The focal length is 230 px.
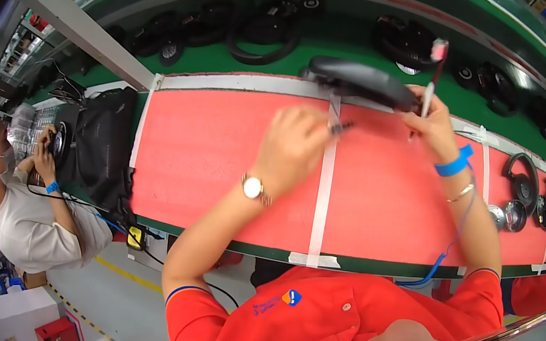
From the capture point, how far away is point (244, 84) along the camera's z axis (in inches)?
17.10

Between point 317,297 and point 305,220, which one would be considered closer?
point 317,297

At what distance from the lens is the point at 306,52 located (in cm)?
43.0

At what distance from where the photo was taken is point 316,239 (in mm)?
360

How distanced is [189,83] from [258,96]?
16.9 cm

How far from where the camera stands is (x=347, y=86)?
29.2cm

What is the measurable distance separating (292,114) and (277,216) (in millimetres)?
169

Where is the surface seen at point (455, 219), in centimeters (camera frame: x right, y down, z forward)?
(29.2, 7.3, 27.6)

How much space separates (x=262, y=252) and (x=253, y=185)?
14.0 centimetres

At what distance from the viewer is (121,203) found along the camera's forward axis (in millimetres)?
412

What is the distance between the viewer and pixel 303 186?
372 mm

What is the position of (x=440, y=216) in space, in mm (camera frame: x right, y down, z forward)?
(306, 79, 333)

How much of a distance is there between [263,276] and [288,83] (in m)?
0.42

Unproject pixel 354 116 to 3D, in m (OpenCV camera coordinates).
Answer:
(0.141, -0.097, 0.380)

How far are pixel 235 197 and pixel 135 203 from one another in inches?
10.76

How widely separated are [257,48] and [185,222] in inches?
14.36

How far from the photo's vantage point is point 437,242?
326mm

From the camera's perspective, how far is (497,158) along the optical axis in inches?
12.97

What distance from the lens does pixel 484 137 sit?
0.34m
